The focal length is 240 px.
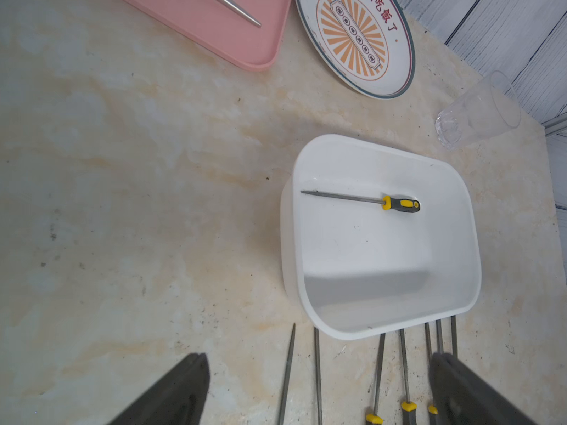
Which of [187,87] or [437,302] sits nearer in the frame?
[187,87]

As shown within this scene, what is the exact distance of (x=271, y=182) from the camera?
0.816 ft

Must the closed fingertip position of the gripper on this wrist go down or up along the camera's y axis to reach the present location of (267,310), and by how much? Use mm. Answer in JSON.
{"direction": "down", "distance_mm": 33}

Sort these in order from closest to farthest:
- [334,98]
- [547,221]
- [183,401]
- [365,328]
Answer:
[183,401] → [365,328] → [334,98] → [547,221]

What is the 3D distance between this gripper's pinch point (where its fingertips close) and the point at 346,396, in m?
0.203

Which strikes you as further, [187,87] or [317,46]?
[317,46]

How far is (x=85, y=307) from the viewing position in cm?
17.8

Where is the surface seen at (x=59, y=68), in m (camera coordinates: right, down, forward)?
(-0.165, -0.100, 0.199)

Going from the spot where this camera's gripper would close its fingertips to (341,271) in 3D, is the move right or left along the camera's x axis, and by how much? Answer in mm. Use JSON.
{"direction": "right", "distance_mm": 55}

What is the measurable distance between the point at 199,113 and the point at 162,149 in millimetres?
47

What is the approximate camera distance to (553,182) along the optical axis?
0.573 m

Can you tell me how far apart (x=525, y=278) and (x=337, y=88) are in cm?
51.0

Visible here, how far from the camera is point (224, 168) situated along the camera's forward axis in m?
0.233

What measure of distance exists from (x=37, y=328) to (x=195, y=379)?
0.150 metres

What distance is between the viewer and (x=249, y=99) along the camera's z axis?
254 mm

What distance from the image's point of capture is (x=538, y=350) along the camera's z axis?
402mm

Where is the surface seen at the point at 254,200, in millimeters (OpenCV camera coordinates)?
(-27, -10, 238)

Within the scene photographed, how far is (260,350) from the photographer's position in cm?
21.6

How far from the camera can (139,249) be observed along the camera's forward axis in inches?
7.73

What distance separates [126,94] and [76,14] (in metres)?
0.064

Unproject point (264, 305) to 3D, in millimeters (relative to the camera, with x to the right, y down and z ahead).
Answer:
(-17, 82, 224)

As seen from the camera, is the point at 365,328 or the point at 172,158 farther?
the point at 172,158

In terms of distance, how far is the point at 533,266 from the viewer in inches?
17.49

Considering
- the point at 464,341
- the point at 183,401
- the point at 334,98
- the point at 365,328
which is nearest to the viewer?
the point at 183,401

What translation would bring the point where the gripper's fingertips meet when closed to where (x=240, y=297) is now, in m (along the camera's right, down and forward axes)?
(-0.048, 0.019, 0.125)

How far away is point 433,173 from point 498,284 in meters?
0.285

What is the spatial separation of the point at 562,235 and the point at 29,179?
966mm
